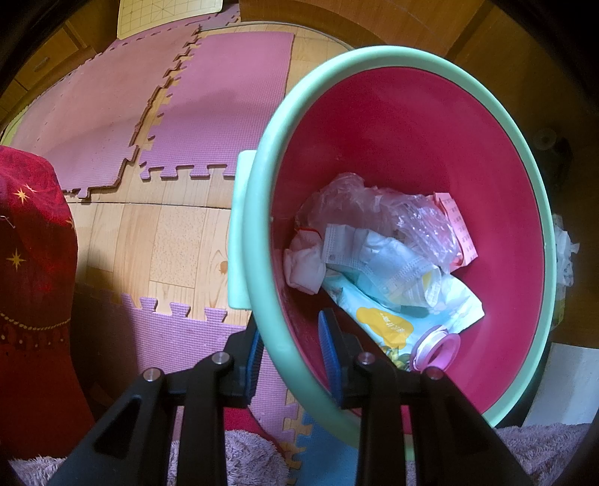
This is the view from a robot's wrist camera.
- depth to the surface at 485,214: 179 mm
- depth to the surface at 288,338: 86 mm
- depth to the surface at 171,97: 348 mm
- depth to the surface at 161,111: 344 mm
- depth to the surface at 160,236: 326 mm
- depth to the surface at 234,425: 284 mm
